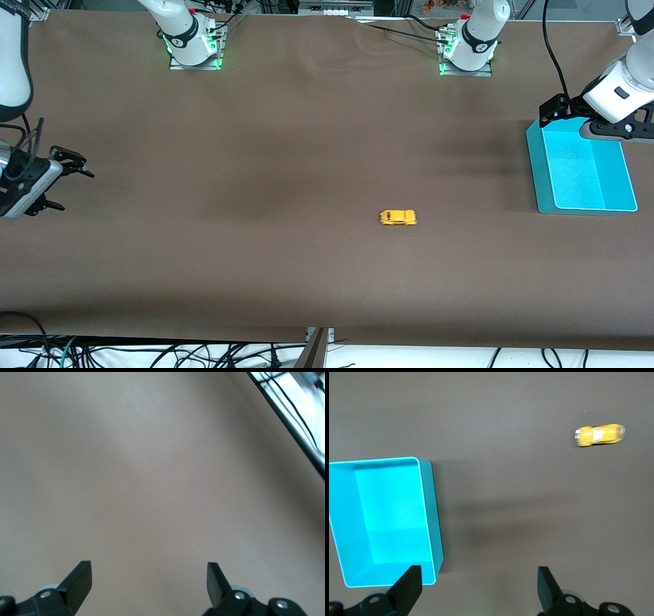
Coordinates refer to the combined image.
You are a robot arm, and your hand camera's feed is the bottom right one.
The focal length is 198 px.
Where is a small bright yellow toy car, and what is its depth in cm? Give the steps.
Position in the image: (599, 435)
Opposite edges: (574, 437), (624, 432)
Apparent size = sqrt((624 - 574)**2 + (437 - 432)**2) = 50 px
Actual size ~ 12.8 cm
Distance = focal length * actual size / apparent size = 198 * 12.8 / 50 = 50.7 cm
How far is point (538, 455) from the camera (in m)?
0.521
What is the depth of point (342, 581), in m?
0.621
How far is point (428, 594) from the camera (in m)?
0.621
